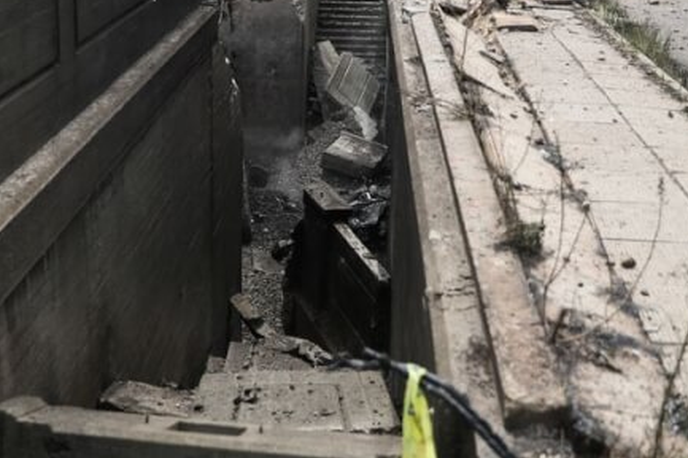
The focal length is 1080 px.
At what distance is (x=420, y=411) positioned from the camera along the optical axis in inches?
108

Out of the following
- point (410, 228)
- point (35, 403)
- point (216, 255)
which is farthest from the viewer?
point (216, 255)

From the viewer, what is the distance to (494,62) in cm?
889

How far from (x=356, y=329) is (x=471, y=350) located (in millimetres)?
5557

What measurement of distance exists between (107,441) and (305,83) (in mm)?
11394

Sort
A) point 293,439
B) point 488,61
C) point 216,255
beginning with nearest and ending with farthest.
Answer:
point 293,439
point 488,61
point 216,255

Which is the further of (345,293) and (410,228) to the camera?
(345,293)

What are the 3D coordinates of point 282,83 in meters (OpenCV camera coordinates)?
(-0.84, -1.97, 14.51)

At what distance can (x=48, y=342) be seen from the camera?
16.8 feet

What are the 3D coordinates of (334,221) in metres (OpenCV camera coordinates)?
(-0.09, -0.07, 10.04)

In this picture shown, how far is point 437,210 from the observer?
5.19m

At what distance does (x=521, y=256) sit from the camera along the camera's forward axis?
4.50 metres

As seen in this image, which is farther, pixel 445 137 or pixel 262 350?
pixel 262 350

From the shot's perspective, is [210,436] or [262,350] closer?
[210,436]

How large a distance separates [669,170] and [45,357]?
3.47 metres

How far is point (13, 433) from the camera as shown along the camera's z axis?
379 cm

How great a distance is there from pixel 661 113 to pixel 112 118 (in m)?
3.67

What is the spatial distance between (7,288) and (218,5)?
7365 mm

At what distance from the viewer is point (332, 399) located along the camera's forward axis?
598 centimetres

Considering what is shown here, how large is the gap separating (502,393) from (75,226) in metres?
2.92

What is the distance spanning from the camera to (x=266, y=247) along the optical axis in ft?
43.7

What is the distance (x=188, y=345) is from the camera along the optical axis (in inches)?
351

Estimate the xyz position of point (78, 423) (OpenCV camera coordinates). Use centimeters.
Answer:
(-93, 68, 376)
